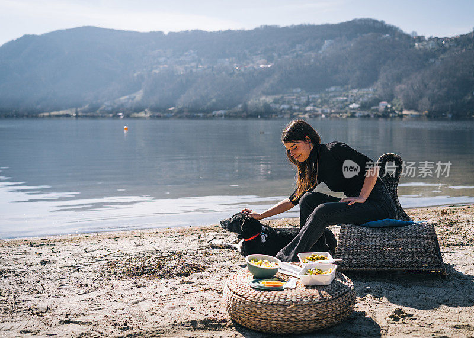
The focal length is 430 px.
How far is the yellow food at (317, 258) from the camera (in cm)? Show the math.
Edges: (303, 260), (328, 257)
Real span ≈ 21.5 cm
Apparent span = √((328 − 303)² + (260 − 257)²) = 25 px
Distance from the camera = focal length × real span / apparent span = 430 × 21.5 / 25 = 369.8 cm
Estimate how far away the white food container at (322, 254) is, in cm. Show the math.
Edges: (299, 260), (331, 256)
Real span ≈ 28.7 cm
Apparent span = √((331 − 299)² + (260 − 256)²) = 32 px
Distance from the camera = focal length × real span / apparent span = 430 × 28.7 / 32 = 385.7 cm
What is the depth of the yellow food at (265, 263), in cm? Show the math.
Edges: (250, 262), (278, 264)
Real span ≈ 24.2 cm
Apparent span = √((278 − 250)² + (264 − 262)²) = 28 px
Distance from the camera = focal length × real span / apparent span = 430 × 24.2 / 28 = 371.6 cm
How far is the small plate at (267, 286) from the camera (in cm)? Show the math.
Edges: (249, 283), (285, 283)
Real span ≈ 28.3 cm
Apparent span = 285 − 249 = 36 px
Distance from the camera = focal length × real span / apparent span = 430 × 28.3 / 36 = 338.0 cm
